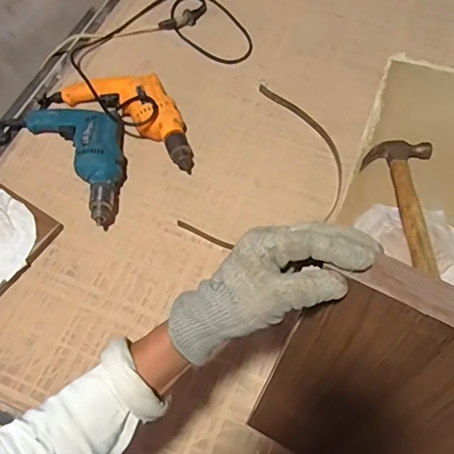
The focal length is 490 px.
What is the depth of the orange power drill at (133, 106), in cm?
96.4
